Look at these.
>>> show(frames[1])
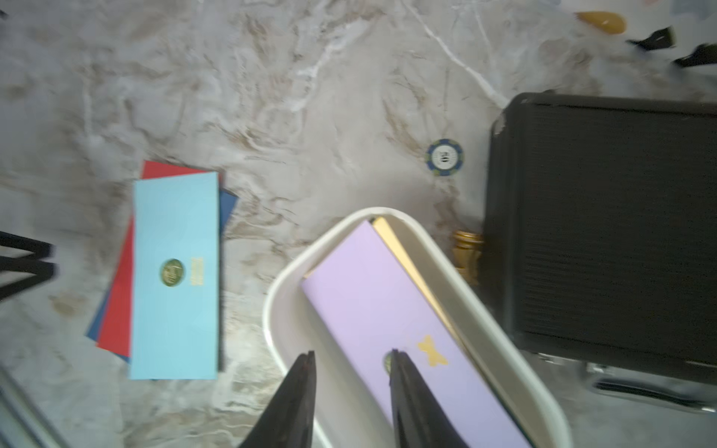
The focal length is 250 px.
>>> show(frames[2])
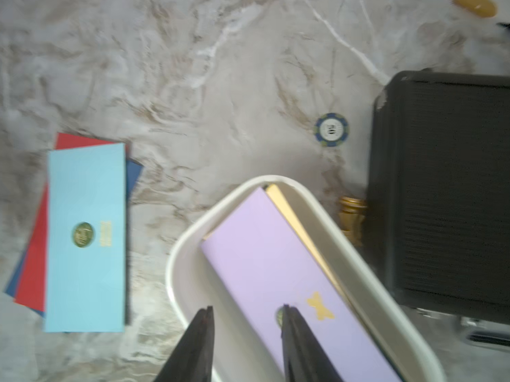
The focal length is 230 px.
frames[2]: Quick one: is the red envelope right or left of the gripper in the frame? Left.
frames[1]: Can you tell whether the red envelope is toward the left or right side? Left.
